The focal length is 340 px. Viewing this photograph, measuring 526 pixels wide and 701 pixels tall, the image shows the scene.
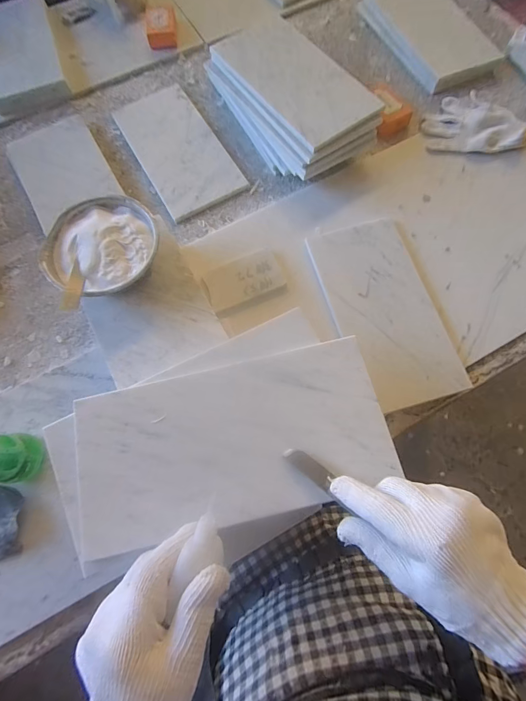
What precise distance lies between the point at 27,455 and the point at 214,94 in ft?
2.401

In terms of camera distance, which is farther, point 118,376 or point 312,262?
point 312,262

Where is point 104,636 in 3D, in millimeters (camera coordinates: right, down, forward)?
(-105, 189, 227)

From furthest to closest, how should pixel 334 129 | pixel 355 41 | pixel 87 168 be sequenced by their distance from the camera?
pixel 355 41
pixel 87 168
pixel 334 129

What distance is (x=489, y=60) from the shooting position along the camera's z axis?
0.674 meters

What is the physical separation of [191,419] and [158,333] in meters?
0.153

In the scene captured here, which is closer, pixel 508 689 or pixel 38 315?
pixel 508 689

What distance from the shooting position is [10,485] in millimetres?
447

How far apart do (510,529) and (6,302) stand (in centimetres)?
155.0

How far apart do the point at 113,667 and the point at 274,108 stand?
2.304 ft

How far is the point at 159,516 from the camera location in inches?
12.36

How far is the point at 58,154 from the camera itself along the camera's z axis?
612mm

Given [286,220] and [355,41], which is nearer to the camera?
[286,220]

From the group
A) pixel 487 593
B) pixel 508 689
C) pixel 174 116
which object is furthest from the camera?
pixel 174 116

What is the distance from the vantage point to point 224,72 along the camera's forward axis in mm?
604

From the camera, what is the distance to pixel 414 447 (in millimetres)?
1257

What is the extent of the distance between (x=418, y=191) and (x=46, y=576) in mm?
807

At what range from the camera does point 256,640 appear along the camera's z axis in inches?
14.65

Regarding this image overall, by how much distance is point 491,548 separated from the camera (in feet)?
0.801

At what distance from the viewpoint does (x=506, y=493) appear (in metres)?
1.200

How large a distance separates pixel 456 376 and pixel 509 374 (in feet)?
3.543

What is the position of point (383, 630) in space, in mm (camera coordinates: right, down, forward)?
(119, 277, 339)

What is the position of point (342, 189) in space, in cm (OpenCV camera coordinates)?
(14.0, -28.5, 60.6)
